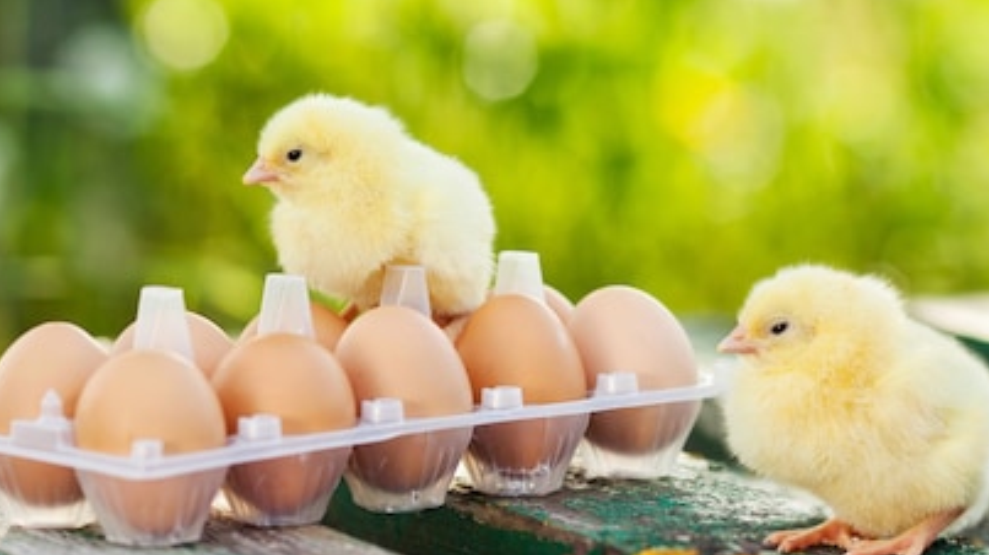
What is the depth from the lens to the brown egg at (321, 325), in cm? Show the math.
Edges: (251, 319), (344, 331)
Physical size parallel to the image plane ≈ 3.0 cm
Size in pixels = √((344 − 251)² + (331 − 319)²) = 94 px
Focal length ≈ 3750 px
Distance = focal length × physical size ÷ size in pixels = 3750 × 3.0 ÷ 94 = 119.7 cm
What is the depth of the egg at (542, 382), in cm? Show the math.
Edges: (513, 294), (530, 495)
Physical size parallel to the image plane ≈ 6.2 cm
Size in pixels = √((530 − 513)² + (495 − 294)²) = 202 px
Distance = focal length × physical size ÷ size in pixels = 3750 × 6.2 ÷ 202 = 115.1 cm
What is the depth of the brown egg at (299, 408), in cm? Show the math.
Edges: (284, 333), (284, 526)
Physical size parallel to the image plane ≈ 5.6 cm
Size in pixels = 526 − 333 = 193 px
Distance = focal length × physical size ÷ size in pixels = 3750 × 5.6 ÷ 193 = 108.8 cm
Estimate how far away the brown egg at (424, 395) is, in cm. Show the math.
Edges: (394, 305), (411, 511)
Physical size parallel to the image plane ≈ 6.2 cm
Size in pixels = √((411 − 394)² + (511 − 305)²) = 207 px
Distance = focal length × physical size ÷ size in pixels = 3750 × 6.2 ÷ 207 = 112.3 cm
